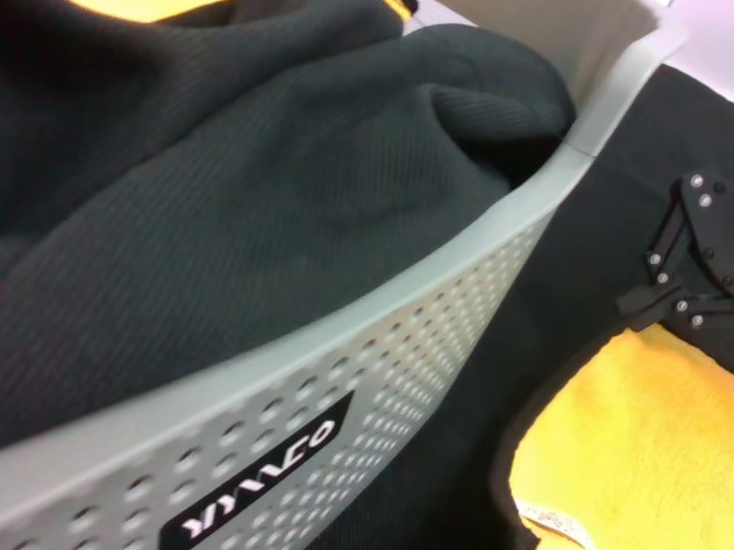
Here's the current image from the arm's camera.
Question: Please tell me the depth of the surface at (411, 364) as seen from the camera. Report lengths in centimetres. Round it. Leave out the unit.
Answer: 21

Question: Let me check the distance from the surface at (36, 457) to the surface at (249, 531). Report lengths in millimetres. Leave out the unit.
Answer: 106

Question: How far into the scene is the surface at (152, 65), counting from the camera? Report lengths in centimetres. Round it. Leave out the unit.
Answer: 12

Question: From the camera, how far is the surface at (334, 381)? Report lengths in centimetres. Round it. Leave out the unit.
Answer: 16

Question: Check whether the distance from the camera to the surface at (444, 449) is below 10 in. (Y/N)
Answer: N

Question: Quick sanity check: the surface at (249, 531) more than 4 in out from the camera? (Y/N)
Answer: Y

